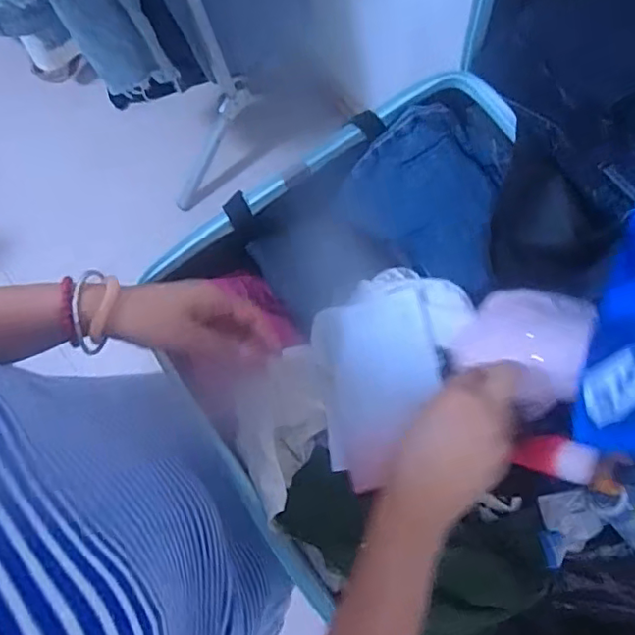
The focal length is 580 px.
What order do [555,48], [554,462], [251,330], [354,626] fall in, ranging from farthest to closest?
1. [555,48]
2. [251,330]
3. [554,462]
4. [354,626]

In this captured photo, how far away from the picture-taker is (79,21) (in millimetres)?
1071

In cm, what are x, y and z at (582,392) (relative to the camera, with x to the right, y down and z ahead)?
(18.3, 5.2, 38.0)

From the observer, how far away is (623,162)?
1.798ft

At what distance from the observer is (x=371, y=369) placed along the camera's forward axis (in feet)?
1.80

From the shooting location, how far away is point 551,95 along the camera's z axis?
57.7 centimetres

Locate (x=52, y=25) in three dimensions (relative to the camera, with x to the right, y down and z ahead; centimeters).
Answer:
(-50.1, -55.9, 115.9)

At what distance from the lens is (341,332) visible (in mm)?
572

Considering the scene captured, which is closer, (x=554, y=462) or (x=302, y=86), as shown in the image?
(x=554, y=462)

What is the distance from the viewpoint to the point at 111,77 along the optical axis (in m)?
1.20

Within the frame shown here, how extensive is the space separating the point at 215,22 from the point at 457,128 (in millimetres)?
786

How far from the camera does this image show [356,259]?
643 millimetres

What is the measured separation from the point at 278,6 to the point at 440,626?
1122 mm

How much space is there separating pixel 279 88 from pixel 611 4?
97.1cm

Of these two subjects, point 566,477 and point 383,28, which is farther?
point 383,28

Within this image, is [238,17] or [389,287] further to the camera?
[238,17]

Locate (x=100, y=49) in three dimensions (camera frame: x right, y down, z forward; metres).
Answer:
(-0.405, -0.507, 1.136)

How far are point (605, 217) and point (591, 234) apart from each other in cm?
2.1

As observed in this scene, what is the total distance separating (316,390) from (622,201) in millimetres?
349

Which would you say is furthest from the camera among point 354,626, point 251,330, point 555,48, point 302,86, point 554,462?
point 302,86

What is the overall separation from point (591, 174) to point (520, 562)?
0.37 m

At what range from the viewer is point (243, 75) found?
1340 millimetres

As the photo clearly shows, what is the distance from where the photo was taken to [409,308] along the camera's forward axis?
21.72 inches
